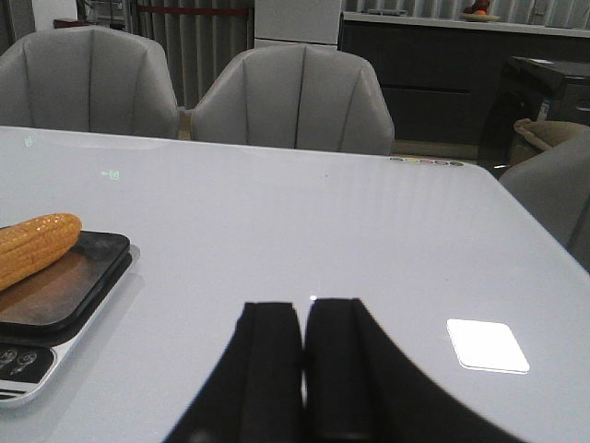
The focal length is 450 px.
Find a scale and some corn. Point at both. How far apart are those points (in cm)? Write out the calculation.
Scale: at (50, 308), depth ≈ 34.7 cm
Corn: at (33, 244), depth ≈ 37.3 cm
Gap in the image plane ≈ 5.4 cm
Depth gap = 37.3 - 34.7 = 2.6 cm
Distance = sqrt(gap in the image plane^2 + depth gap^2) = sqrt(5.4^2 + 2.6^2) = 6.0 cm
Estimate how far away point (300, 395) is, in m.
0.08
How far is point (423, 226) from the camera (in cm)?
60.9
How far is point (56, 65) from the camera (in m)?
1.12
